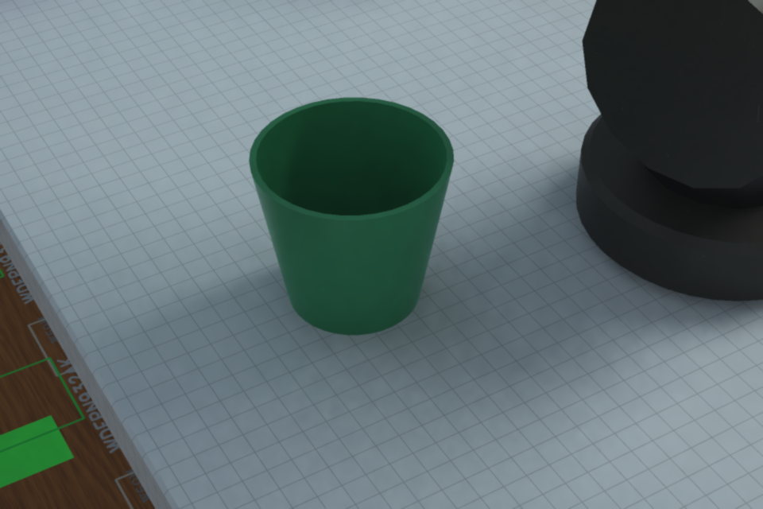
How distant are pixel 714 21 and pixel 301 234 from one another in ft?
0.62

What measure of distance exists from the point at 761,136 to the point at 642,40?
0.211ft

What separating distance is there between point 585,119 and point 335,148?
17.4 centimetres

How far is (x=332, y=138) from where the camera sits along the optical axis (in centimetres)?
62.7

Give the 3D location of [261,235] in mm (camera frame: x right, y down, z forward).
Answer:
(-58, -9, 667)

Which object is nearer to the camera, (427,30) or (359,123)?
(359,123)

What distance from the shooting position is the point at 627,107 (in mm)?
606

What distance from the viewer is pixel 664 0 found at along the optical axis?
22.18 inches

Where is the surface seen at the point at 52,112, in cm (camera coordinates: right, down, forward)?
(-17.9, -7.7, 74.7)

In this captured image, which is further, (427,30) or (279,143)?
(427,30)

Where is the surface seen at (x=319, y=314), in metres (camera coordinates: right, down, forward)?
(-0.028, 0.027, 0.609)

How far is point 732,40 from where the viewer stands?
55.2 centimetres

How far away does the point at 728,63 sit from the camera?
55.8 centimetres

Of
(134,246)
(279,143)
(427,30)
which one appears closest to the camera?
(279,143)

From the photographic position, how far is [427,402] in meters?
0.58

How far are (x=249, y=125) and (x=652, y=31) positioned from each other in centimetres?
24.7

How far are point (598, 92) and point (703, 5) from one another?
2.91 inches

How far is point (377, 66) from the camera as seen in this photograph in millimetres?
781

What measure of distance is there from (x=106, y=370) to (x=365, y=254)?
12.7cm

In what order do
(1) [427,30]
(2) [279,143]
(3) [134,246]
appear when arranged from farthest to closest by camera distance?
1. (1) [427,30]
2. (3) [134,246]
3. (2) [279,143]

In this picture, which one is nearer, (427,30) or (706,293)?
(706,293)

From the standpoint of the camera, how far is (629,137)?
61.4 centimetres

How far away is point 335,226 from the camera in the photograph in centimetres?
55.8
